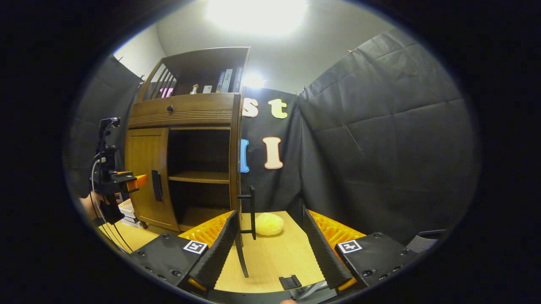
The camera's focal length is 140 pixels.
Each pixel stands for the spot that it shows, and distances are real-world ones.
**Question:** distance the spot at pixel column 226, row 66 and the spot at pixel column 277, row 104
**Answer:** 826 mm.

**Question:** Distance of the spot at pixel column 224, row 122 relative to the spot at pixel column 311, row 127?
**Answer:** 951 mm.

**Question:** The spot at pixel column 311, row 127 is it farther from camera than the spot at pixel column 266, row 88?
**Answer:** No.

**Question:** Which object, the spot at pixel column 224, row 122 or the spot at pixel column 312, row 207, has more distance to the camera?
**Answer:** The spot at pixel column 312, row 207.

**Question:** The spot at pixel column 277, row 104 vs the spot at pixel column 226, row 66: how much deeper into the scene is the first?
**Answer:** 747 mm.

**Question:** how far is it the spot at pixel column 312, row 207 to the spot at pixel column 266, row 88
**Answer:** 1460 mm.

